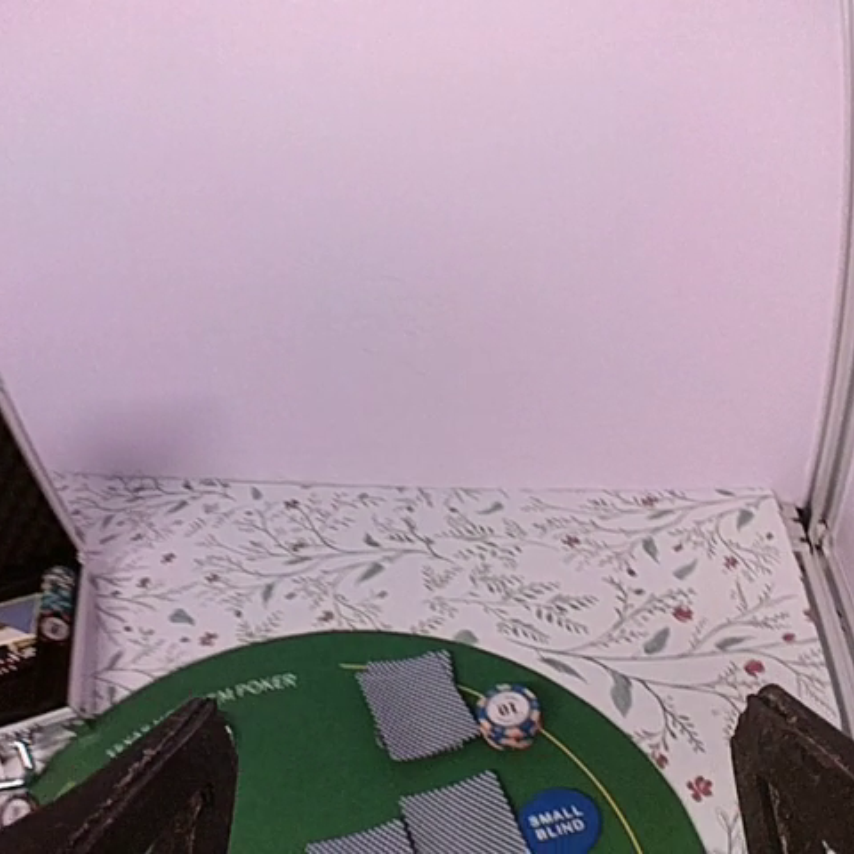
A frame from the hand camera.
- to reach the blue small-blind disc do the jaws go right? Answer yes or no.
- yes
- I'm the arm. In my wrist camera, how far is the blue small-blind disc above or below where I'm pointing? Measure in centimeters. Roughly is fine.
- About 25 centimetres down.
- How far ahead of the fingertips, along the approach axis, is the blue small-blind disc? Measure in centimeters. Roughly is fine.
- 11 centimetres along the approach axis.
